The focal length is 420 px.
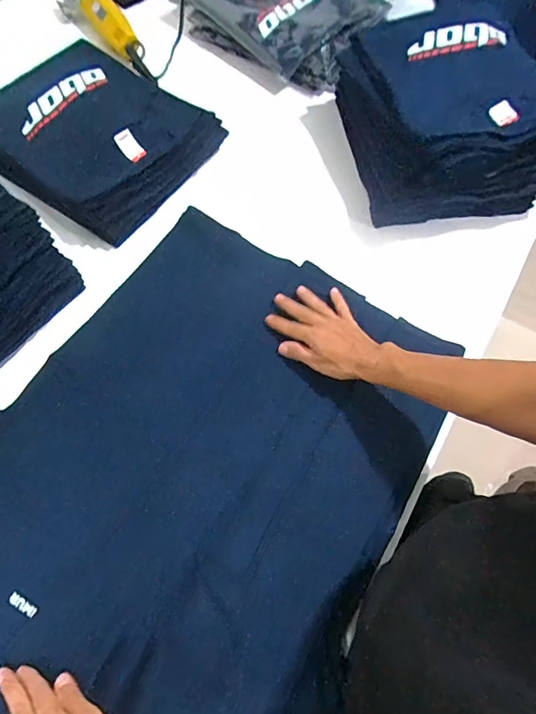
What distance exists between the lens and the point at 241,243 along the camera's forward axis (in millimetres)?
718

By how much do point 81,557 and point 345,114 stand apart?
900 millimetres

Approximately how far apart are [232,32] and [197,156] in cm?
31.5

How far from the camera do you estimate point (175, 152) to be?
0.767 meters

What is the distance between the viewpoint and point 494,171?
83.7 centimetres

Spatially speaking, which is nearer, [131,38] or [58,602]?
[58,602]

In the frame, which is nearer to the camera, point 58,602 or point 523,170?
point 58,602

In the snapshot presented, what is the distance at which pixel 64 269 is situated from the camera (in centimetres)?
62.1

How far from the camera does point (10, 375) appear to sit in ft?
1.938

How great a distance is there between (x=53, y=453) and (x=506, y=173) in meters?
0.910

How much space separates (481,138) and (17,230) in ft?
2.401

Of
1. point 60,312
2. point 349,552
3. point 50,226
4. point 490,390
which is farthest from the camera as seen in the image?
point 50,226

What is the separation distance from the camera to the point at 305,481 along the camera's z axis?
0.576m

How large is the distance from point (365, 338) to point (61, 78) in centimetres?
69.7

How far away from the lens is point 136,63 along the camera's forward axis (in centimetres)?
84.8

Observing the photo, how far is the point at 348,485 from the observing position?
1.857 ft

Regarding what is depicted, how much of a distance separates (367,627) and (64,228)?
754mm

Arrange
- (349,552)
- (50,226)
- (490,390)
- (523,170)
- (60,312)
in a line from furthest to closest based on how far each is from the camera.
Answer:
(523,170) > (50,226) > (60,312) > (349,552) > (490,390)

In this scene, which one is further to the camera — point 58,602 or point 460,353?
point 460,353

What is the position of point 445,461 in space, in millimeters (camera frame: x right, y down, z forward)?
(271, 164, 655)

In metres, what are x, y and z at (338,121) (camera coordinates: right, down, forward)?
(0.144, -0.487, 0.933)

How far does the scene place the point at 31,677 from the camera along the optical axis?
433 millimetres

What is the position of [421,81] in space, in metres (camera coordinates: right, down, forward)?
(0.251, -0.451, 0.750)
